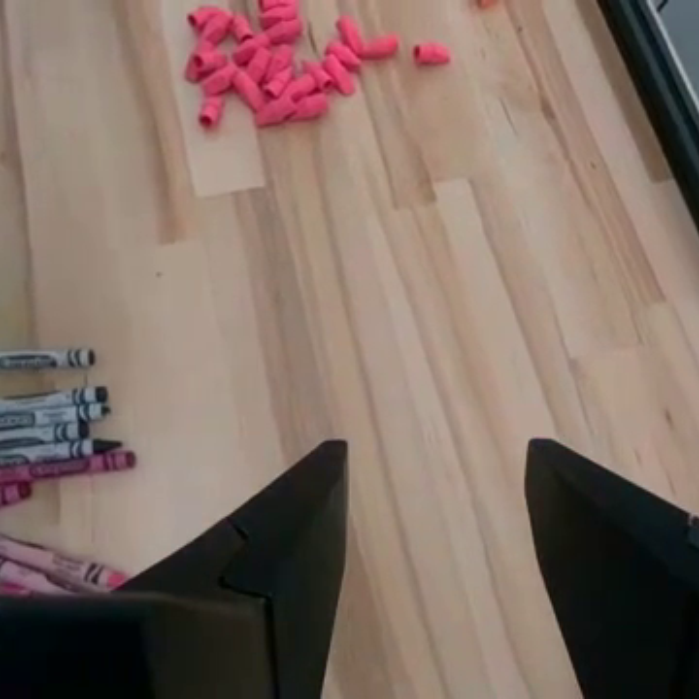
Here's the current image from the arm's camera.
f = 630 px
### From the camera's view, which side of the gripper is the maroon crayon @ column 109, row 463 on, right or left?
left

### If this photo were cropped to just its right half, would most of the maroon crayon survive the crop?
no

